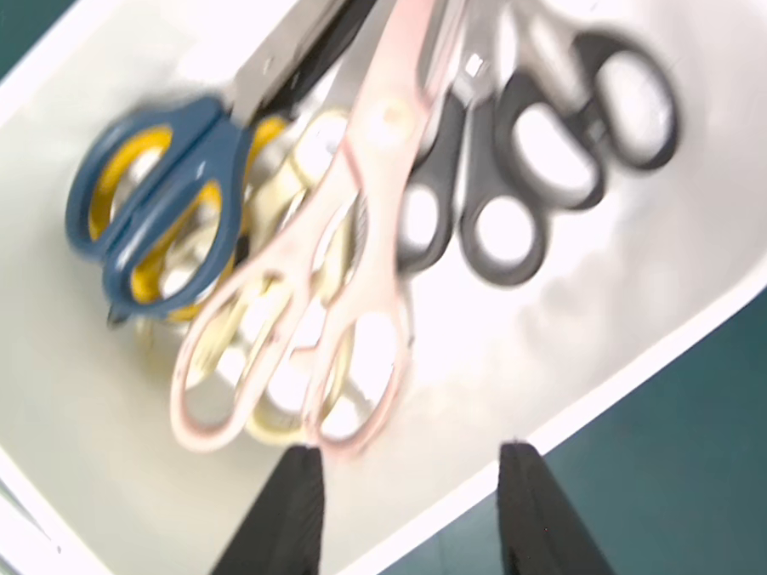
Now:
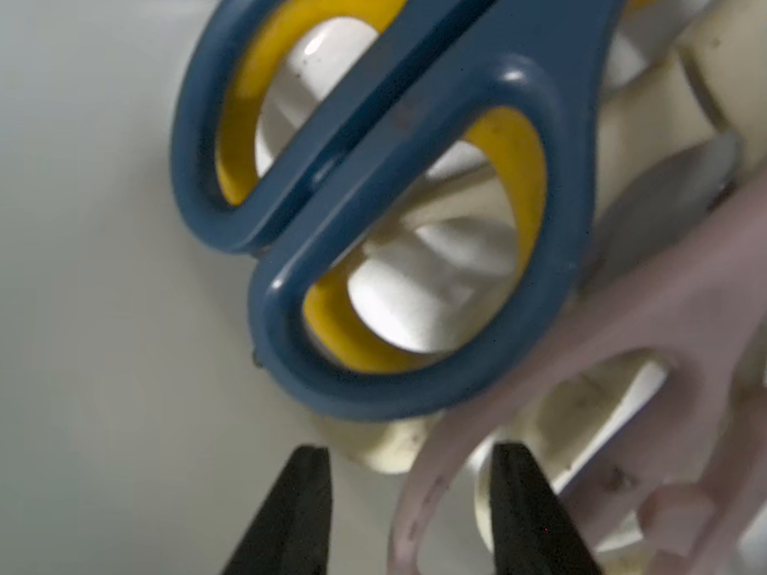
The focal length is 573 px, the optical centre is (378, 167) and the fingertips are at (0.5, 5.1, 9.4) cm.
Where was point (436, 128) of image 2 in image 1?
[183, 193]
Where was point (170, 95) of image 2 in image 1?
[65, 190]
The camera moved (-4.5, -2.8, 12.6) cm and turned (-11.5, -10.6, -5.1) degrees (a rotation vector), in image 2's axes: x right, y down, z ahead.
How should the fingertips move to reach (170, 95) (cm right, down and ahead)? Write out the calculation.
Match in image 1: (65, 190)
Lens distortion: small, but non-square pixels can throw off triangulation
Estimated depth ≈ 9.2 cm
Right of the camera = (x − centre x) × depth ÷ focal length = (170 − 378) × 9.2 ÷ 573 = -3.3 cm
Down from the camera = (y − centre y) × depth ÷ focal length = (95 − 167) × 9.2 ÷ 573 = -1.2 cm
From the fingertips = (right, down, depth) − fingertips = (-3.3, -1.2, 9.2) − (0.5, 5.1, 9.4) = (-3.8, -6.3, -0.2) cm
Between the fingers? no
